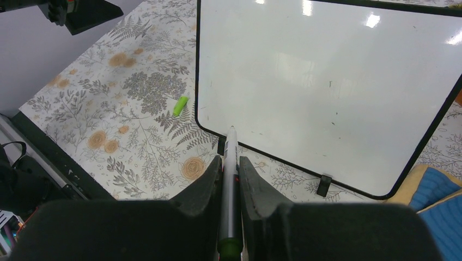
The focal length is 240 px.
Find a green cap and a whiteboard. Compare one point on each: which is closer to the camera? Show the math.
Green cap: pixel (180, 105), depth ≈ 44.7 cm
Whiteboard: pixel (327, 81), depth ≈ 26.5 cm
Depths: 26.5 < 44.7
Closer to the camera: whiteboard
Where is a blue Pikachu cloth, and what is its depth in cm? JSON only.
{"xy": [435, 190], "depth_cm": 29.3}
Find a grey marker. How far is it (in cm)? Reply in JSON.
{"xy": [230, 163], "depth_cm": 13.7}
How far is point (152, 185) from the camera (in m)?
0.388
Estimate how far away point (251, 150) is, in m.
0.385
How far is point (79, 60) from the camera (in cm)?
59.7
